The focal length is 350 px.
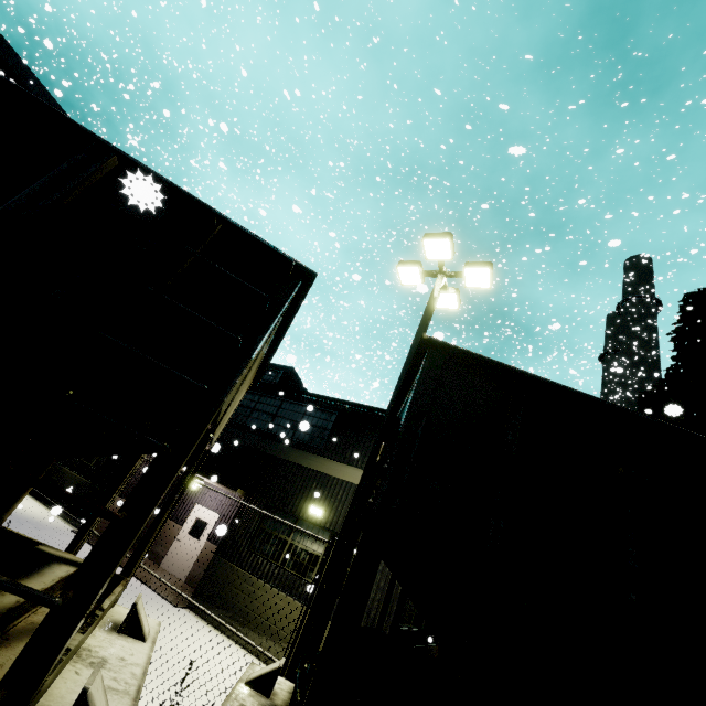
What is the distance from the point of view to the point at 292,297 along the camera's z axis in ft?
9.15

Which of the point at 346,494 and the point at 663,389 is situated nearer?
the point at 346,494

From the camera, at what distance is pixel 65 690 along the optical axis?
7.09 ft

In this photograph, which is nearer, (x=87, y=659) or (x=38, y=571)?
(x=87, y=659)

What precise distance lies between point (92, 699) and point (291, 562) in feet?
32.6

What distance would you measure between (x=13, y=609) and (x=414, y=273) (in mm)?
9067

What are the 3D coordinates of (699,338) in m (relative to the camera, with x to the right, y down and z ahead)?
(15.05, -0.65, 15.31)

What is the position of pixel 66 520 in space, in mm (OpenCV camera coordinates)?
(-11493, 6709, 14172)

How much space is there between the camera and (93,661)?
258 cm

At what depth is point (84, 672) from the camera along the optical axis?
2.41 meters

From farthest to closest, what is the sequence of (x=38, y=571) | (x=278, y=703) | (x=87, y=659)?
(x=278, y=703)
(x=38, y=571)
(x=87, y=659)

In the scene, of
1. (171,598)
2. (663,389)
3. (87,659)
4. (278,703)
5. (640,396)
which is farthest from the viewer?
(640,396)

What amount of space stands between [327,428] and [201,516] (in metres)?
6.87

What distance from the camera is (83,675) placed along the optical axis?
7.77ft

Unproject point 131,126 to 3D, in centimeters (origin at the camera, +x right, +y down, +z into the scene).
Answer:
(-735, -754, 1173)

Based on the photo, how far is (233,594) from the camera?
10500 mm

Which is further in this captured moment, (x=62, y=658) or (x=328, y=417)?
(x=328, y=417)

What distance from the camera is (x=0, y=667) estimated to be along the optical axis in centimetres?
207

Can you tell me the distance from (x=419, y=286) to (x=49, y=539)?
1409 centimetres

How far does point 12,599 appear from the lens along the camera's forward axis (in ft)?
7.70

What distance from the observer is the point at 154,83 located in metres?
11.0

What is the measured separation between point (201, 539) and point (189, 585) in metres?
1.52

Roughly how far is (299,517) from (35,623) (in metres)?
9.36
